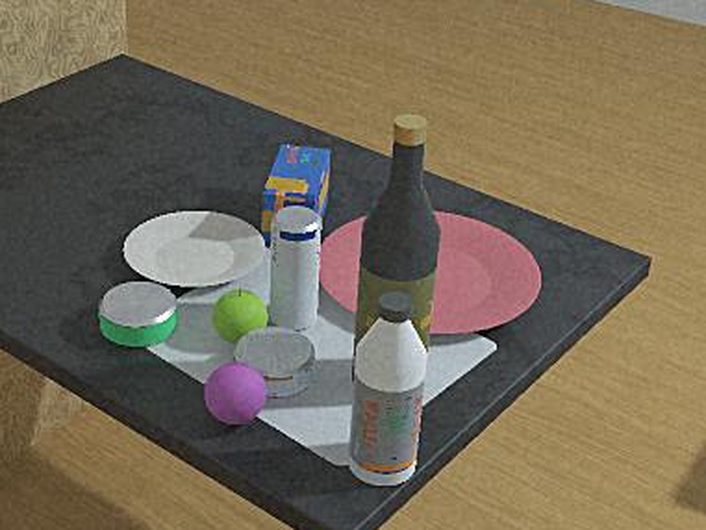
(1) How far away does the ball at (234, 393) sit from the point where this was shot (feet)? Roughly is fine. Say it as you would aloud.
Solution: Four feet
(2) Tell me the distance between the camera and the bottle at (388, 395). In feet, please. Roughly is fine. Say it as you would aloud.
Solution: Four feet
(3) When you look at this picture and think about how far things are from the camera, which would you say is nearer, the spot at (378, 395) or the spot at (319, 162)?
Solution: The spot at (378, 395)
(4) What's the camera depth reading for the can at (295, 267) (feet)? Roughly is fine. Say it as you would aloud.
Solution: Four feet
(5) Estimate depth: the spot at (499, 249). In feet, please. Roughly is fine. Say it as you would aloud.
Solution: Five feet
